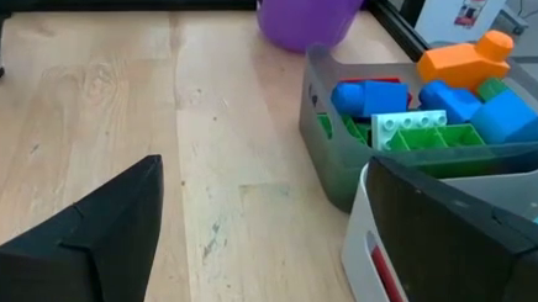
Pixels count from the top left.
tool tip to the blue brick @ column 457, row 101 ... 28 cm
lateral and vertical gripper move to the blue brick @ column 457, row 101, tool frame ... 18 cm to the right, then 6 cm down
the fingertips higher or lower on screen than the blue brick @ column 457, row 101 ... lower
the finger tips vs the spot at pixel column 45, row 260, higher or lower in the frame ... higher
